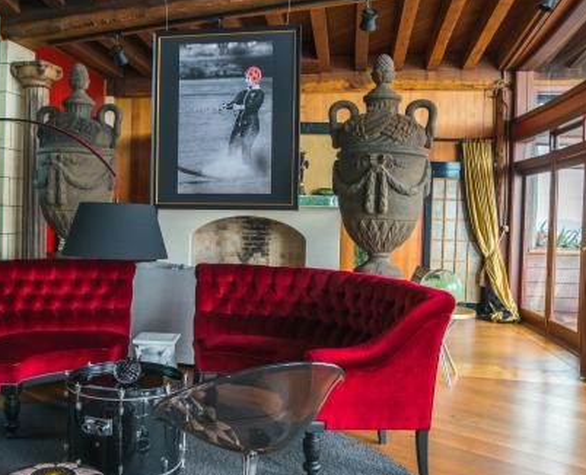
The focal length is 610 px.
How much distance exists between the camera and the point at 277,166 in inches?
187

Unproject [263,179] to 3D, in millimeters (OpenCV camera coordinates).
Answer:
(-238, -441, 4782)

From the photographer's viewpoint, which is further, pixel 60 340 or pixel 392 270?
pixel 392 270

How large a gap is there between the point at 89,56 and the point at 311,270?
5.13 m

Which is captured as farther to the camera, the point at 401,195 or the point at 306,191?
the point at 306,191

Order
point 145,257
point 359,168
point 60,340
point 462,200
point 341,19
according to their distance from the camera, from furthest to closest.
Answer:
point 462,200 > point 341,19 > point 359,168 > point 60,340 > point 145,257

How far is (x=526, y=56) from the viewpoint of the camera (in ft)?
24.9

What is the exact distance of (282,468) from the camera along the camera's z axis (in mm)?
2727

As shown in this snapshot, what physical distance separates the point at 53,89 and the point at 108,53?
1.09 metres

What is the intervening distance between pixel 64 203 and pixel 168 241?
116 cm

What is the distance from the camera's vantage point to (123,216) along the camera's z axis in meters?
2.32

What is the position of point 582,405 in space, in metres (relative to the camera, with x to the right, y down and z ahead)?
(1.82, 1.07, 4.02)

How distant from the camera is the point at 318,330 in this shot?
12.0 ft

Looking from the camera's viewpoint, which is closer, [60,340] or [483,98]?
[60,340]

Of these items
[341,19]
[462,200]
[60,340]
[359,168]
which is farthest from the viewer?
[462,200]

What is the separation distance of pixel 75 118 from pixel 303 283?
2688 mm

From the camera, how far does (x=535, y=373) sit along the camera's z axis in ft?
16.0

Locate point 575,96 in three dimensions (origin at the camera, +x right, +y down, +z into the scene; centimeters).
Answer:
(263, -131, 613)

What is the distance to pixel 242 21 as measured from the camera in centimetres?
671

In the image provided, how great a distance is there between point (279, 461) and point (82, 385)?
3.25 ft

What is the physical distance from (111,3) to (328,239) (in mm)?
2962

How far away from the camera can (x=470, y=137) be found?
27.2 feet

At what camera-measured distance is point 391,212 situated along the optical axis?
13.6 ft
